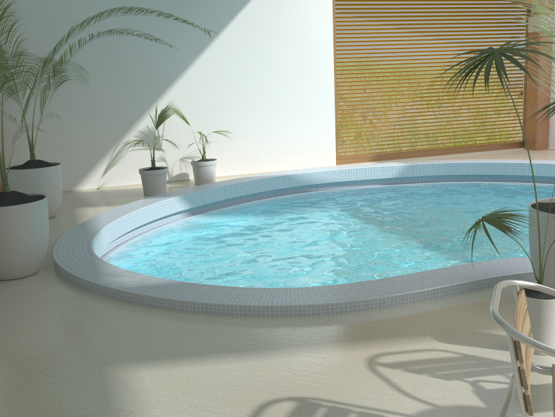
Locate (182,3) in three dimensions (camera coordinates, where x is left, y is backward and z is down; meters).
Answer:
(1.47, -9.48, -3.15)

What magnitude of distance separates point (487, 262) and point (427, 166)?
18.3ft

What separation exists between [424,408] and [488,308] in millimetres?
1414

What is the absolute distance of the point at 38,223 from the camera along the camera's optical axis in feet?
16.8

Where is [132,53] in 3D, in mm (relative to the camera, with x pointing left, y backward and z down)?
(2193, -9362, -2347)

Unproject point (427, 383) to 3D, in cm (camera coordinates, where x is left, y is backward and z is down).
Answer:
(-76, -318, 89)

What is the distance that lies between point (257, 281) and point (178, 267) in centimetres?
97

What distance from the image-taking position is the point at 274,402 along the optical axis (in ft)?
10.0

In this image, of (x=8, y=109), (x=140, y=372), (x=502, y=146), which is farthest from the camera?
(x=502, y=146)

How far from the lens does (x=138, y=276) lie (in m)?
4.86

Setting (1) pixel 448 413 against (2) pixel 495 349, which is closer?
(1) pixel 448 413

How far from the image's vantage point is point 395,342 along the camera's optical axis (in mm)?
3672

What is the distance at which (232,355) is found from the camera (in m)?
3.58

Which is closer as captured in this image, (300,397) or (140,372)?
(300,397)

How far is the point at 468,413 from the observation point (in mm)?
2897

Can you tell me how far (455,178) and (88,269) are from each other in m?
7.02

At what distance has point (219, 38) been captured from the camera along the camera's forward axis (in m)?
9.77

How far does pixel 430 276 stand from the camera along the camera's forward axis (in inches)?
180

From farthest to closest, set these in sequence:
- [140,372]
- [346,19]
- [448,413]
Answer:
[346,19], [140,372], [448,413]

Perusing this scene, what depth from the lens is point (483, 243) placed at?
6.62 m

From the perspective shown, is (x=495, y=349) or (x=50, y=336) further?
(x=50, y=336)

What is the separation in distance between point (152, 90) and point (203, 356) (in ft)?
22.0

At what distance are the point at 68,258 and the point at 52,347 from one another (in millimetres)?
1768
